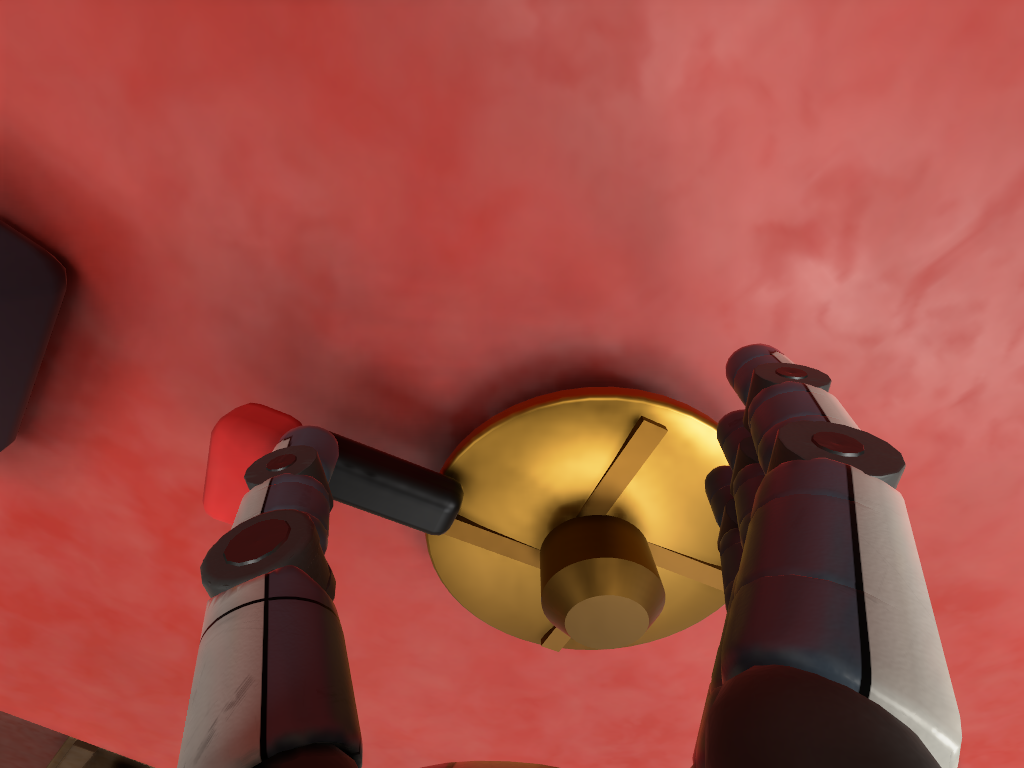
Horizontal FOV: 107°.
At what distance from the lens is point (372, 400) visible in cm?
20.0

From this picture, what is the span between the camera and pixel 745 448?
10.6 centimetres

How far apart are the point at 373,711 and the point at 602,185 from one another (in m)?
0.431

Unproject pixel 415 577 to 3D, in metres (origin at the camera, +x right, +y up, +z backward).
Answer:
(-0.065, -0.130, -0.255)

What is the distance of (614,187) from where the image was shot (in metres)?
0.154

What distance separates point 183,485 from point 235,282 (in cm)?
14.0

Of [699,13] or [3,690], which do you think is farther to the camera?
[3,690]

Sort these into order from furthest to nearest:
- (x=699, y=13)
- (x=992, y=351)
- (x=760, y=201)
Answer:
(x=992, y=351) → (x=760, y=201) → (x=699, y=13)

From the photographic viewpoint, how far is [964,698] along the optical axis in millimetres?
285

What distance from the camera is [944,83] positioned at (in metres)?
0.136

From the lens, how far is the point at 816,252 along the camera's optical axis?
0.161 metres

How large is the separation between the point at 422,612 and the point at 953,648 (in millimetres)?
370

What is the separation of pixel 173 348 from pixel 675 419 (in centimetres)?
24.7

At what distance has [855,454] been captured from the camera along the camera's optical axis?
6.3 cm

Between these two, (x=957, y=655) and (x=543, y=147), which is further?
(x=957, y=655)

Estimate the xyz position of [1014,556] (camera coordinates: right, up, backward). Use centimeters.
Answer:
(29.9, -10.3, -22.6)

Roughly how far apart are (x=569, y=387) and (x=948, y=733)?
0.532 ft

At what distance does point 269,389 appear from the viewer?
19.9 centimetres

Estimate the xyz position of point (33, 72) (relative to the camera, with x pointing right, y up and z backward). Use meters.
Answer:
(-0.184, 0.120, -0.146)

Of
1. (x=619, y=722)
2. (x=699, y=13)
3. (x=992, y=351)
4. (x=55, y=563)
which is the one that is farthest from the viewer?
(x=619, y=722)

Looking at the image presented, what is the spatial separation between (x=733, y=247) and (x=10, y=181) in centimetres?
31.1

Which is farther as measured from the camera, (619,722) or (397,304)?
(619,722)

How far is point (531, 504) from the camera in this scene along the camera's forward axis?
185 millimetres
